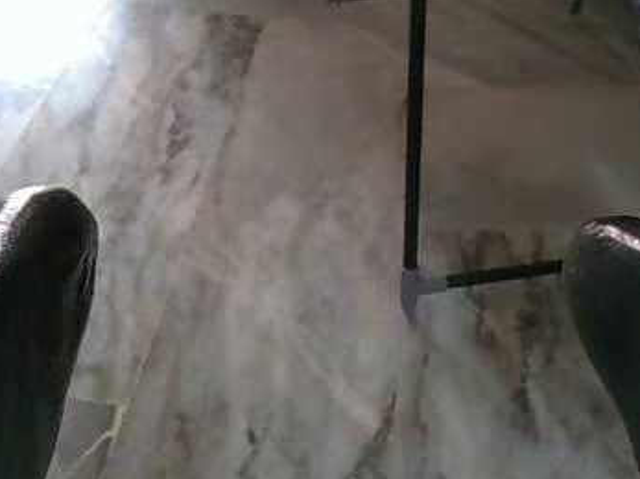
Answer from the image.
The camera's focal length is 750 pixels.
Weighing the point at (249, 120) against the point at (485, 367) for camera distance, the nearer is the point at (485, 367).
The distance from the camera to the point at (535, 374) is 89.7 cm.
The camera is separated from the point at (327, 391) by 86.5 cm.
